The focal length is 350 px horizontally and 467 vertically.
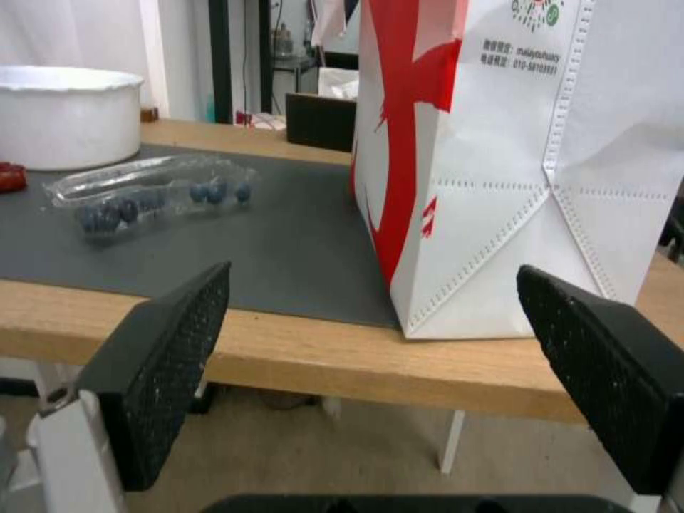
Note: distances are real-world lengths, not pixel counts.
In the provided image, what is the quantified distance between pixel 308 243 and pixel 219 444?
922mm

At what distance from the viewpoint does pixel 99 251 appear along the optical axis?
0.339 meters

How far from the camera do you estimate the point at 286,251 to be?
364mm

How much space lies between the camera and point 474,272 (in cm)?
24.7

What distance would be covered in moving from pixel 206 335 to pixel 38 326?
0.239 m

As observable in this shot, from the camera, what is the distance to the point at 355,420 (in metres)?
1.222

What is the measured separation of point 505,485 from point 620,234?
1.035 meters

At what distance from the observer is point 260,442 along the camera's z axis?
112.1cm

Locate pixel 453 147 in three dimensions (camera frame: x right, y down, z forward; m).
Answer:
(0.068, -0.053, 0.217)

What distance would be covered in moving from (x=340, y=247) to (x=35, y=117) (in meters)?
0.435

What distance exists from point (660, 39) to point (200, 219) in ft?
1.377

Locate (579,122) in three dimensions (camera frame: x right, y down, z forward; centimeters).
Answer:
(15.5, -6.9, 22.7)

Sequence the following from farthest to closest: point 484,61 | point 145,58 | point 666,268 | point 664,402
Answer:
point 145,58
point 666,268
point 484,61
point 664,402

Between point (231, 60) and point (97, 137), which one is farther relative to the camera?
point (231, 60)

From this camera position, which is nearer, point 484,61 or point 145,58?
point 484,61

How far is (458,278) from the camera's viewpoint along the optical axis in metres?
0.246

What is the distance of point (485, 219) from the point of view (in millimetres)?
236

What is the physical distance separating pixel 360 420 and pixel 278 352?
3.430 feet

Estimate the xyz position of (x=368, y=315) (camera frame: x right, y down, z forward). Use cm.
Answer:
(2.0, 3.3, 28.5)

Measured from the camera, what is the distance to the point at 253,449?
3.614ft

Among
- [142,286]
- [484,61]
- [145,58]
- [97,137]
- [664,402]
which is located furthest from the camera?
[145,58]

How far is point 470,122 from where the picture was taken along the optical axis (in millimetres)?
214
